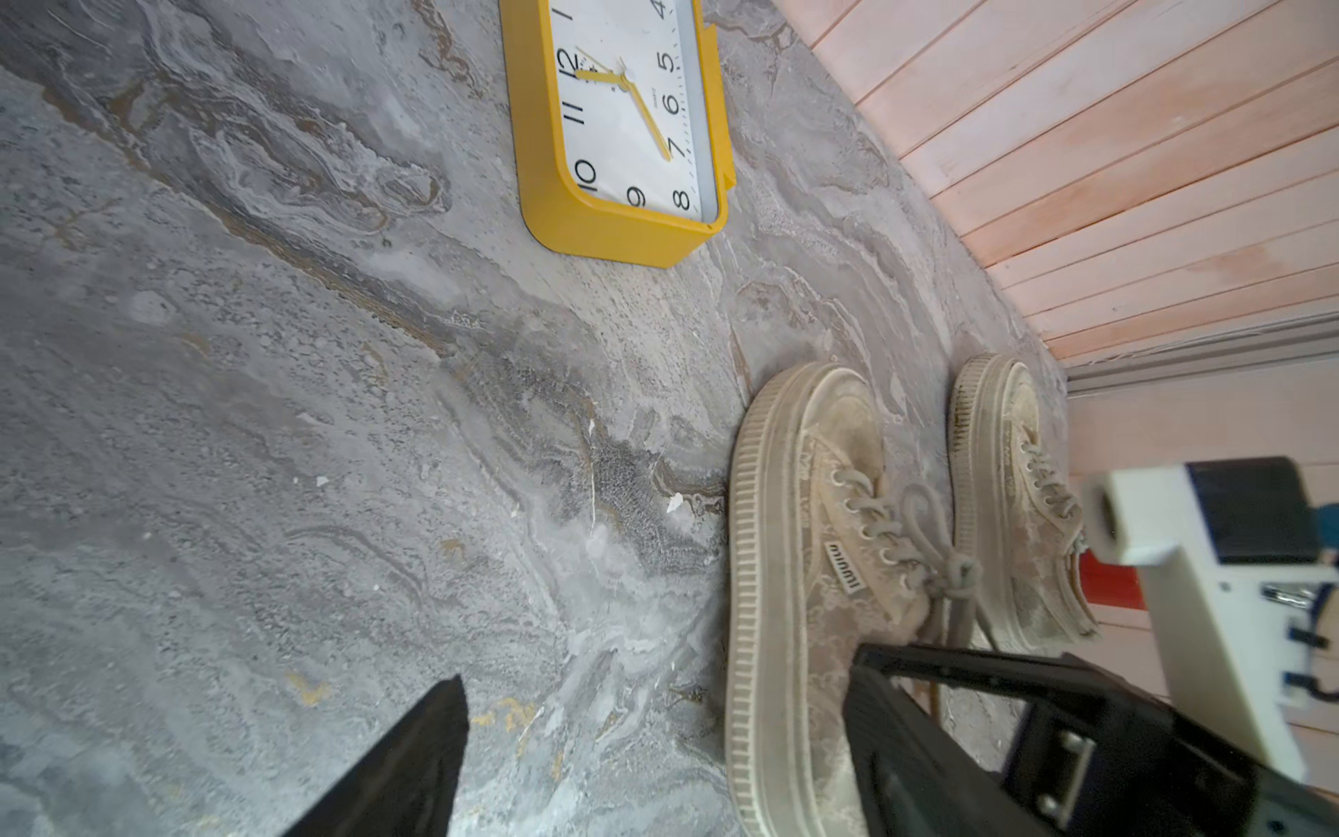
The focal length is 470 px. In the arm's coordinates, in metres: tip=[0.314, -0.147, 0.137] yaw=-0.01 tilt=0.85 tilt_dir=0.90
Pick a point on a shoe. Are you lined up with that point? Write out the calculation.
Shoe: pixel (790, 579)
Where the gripper would land, going straight down: (487, 603)
Gap right in the picture ≈ 0.122 m
Gap up in the picture ≈ 0.004 m
Picture right, in the arm's axes = (cos(yaw), sin(yaw)) = (cos(-0.01), sin(-0.01)) = (1.000, -0.010)
Picture up, in the arm's axes = (-sin(yaw), cos(yaw)) = (0.010, 1.000)
Move = gap right × picture right + gap up × picture up = 0.122 × (1.000, -0.010) + 0.004 × (0.010, 1.000) = (0.122, 0.003) m
Target = tip + move = (0.314, -0.147) + (0.122, 0.003) = (0.436, -0.144) m
Length of the move = √(0.122² + 0.003²) = 0.122 m
Lined up (within 0.02 m)? 0.122 ≥ 0.02, so no
